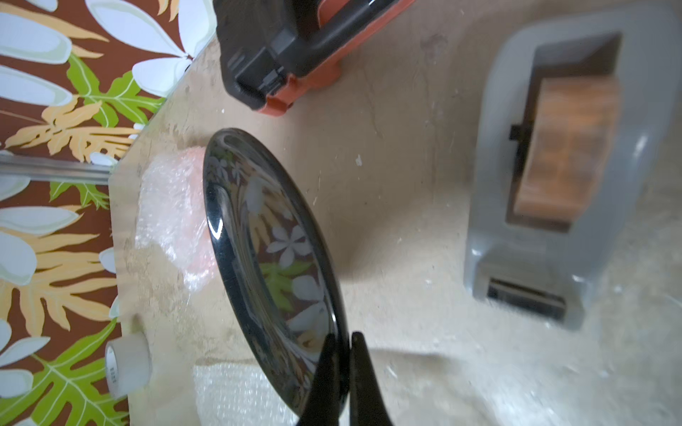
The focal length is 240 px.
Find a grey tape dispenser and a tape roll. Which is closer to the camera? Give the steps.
Grey tape dispenser: at (554, 176), depth ≈ 8.2 cm
Tape roll: at (128, 363), depth ≈ 43.3 cm
Comparison: 8.2 < 43.3
Answer: grey tape dispenser
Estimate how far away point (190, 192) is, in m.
0.254
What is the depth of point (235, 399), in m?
0.292
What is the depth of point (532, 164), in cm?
8.4
